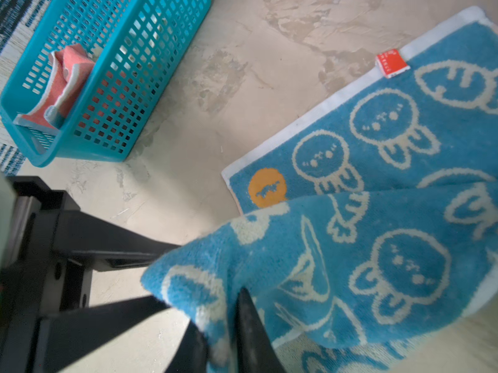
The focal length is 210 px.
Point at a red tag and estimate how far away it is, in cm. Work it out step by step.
Position in the image: (391, 62)
Endpoints: (386, 51), (397, 74)
Apparent size = √((397 − 386)² + (74 − 51)²) = 25 px
Actual size ≈ 2.3 cm
Distance from the camera = focal length × actual size ÷ apparent size = 210 × 2.3 ÷ 25 = 19.3 cm
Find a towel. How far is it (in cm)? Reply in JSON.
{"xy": [382, 241], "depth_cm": 15.9}
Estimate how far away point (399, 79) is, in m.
0.189
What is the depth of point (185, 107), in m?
0.302
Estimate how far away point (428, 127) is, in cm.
17.1
